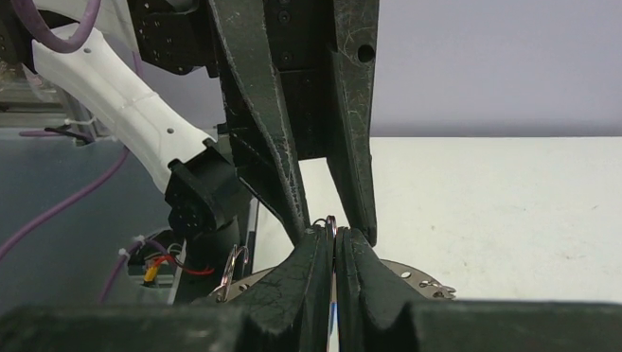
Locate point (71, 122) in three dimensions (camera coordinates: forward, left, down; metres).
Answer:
(0.697, 0.387, -0.087)

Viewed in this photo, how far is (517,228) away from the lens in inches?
22.08

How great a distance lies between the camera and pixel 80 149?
696 millimetres

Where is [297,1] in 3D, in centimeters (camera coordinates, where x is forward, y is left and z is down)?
(17.0, 0.5, -7.1)

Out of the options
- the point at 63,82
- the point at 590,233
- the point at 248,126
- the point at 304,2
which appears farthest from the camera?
the point at 590,233

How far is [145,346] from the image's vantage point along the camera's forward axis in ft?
0.11

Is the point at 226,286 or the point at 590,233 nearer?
the point at 226,286

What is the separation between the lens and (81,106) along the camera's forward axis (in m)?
0.69

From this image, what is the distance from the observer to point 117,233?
55.1 cm

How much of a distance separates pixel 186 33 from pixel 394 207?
15.77 inches

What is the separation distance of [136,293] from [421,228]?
0.37 metres

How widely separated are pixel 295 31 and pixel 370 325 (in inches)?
5.53

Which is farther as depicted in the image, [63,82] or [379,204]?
[379,204]

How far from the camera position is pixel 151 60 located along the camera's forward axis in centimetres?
32.0

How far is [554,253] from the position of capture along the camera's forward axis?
1.723 ft

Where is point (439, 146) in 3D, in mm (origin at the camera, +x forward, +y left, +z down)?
(720, -231, -53)

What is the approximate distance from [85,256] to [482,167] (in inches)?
23.39

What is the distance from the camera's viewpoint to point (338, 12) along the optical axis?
16.7cm

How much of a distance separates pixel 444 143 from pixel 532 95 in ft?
0.59

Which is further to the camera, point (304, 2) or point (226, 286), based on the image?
point (226, 286)

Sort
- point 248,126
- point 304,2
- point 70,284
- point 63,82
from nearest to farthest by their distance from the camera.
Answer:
point 304,2, point 248,126, point 63,82, point 70,284

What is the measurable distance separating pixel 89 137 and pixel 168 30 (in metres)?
0.50

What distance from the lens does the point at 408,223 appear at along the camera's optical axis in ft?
1.87
